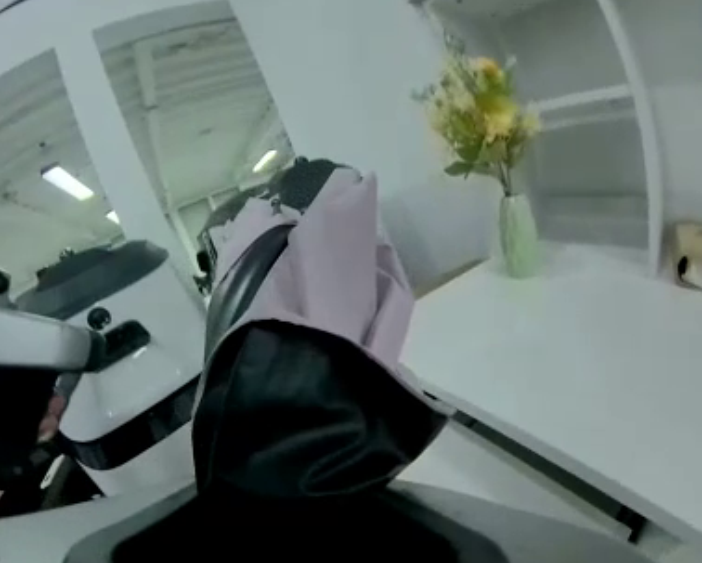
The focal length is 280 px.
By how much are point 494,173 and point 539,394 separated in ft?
1.04

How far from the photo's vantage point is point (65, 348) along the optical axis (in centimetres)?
9.7

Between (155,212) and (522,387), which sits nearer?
(522,387)

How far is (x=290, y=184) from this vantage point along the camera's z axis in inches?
30.49

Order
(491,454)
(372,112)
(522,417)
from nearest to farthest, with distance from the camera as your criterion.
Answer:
1. (522,417)
2. (491,454)
3. (372,112)

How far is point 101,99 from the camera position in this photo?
3.156ft

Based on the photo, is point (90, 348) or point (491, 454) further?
point (491, 454)

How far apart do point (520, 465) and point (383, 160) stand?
1044mm

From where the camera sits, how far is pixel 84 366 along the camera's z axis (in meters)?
0.11

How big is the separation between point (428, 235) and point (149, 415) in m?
1.05

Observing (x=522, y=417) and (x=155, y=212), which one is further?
(x=155, y=212)

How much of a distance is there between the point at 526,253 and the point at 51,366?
57.0 centimetres

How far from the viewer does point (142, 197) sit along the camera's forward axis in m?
1.07

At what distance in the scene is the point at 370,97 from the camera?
98.6 cm

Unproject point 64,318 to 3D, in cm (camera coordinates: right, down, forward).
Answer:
(-64.3, 5.6, 42.7)

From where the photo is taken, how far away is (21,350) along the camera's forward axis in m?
0.08

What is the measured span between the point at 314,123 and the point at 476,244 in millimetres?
924

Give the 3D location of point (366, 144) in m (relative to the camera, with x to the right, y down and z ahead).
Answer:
(0.076, -0.544, 1.110)

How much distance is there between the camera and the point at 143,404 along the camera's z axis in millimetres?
501

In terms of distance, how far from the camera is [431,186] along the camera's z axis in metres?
0.96

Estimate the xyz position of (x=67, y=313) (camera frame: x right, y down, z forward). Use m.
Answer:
(-0.638, 0.044, 0.436)

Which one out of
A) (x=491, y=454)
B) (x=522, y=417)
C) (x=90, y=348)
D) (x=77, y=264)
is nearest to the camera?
(x=90, y=348)

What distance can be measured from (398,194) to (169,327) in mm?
915
